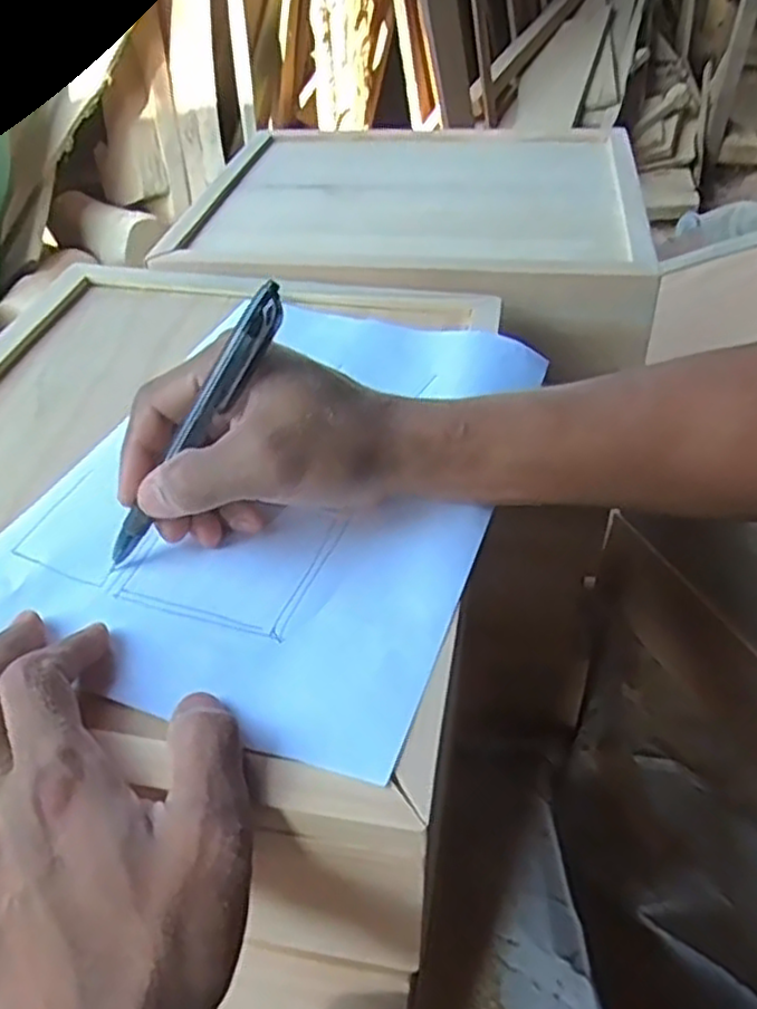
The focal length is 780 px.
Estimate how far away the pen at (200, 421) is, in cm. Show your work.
Edge pixels: (279, 286), (113, 567)
Physical size across the view ≈ 13.5 cm
Apparent size = √((279 - 113)² + (567 - 286)²) = 326 px
Depth = focal length × physical size / apparent size = 780 × 13.5 / 326 = 32.3 cm
